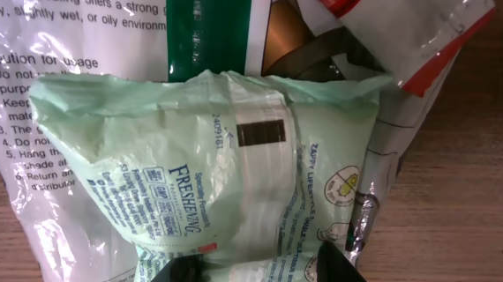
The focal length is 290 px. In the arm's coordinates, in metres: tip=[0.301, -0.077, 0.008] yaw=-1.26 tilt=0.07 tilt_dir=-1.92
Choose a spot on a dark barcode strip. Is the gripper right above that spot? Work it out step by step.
Dark barcode strip: at (259, 133)
Going straight down, the gripper lands at: (261, 260)
Error right in the image ≈ -0.001 m
Error up in the image ≈ 0.050 m
Image right, in the arm's axes = (cos(yaw), sin(yaw)) = (cos(-1.26), sin(-1.26)) = (0.306, -0.952)
Image up, in the arm's axes = (-sin(yaw), cos(yaw)) = (0.952, 0.306)
Move = error right × image right + error up × image up = -0.001 × (0.306, -0.952) + 0.050 × (0.952, 0.306) = (0.047, 0.016) m
Target = tip + move = (0.301, -0.077) + (0.047, 0.016) = (0.348, -0.061) m
Length of the move = √(0.047² + 0.016²) = 0.050 m
Lined up (within 0.02 m)? 0.050 ≥ 0.02, so no
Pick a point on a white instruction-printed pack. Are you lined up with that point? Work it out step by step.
White instruction-printed pack: at (18, 152)
Going straight down, the gripper lands at: (261, 260)
Error right in the image ≈ -0.067 m
Error up in the image ≈ 0.038 m
Image right, in the arm's axes = (cos(yaw), sin(yaw)) = (cos(-1.26), sin(-1.26)) = (0.306, -0.952)
Image up, in the arm's axes = (-sin(yaw), cos(yaw)) = (0.952, 0.306)
Move = error right × image right + error up × image up = -0.067 × (0.306, -0.952) + 0.038 × (0.952, 0.306) = (0.016, 0.075) m
Target = tip + move = (0.301, -0.077) + (0.016, 0.075) = (0.317, -0.002) m
Length of the move = √(0.016² + 0.075²) = 0.077 m
Lined up (within 0.02 m)? 0.077 ≥ 0.02, so no
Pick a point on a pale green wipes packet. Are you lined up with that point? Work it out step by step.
Pale green wipes packet: at (202, 167)
Going straight down, the gripper lands at: (261, 260)
Error right in the image ≈ -0.013 m
Error up in the image ≈ 0.043 m
Image right, in the arm's axes = (cos(yaw), sin(yaw)) = (cos(-1.26), sin(-1.26)) = (0.306, -0.952)
Image up, in the arm's axes = (-sin(yaw), cos(yaw)) = (0.952, 0.306)
Move = error right × image right + error up × image up = -0.013 × (0.306, -0.952) + 0.043 × (0.952, 0.306) = (0.037, 0.026) m
Target = tip + move = (0.301, -0.077) + (0.037, 0.026) = (0.338, -0.051) m
Length of the move = √(0.037² + 0.026²) = 0.045 m
Lined up (within 0.02 m)? 0.045 ≥ 0.02, so no
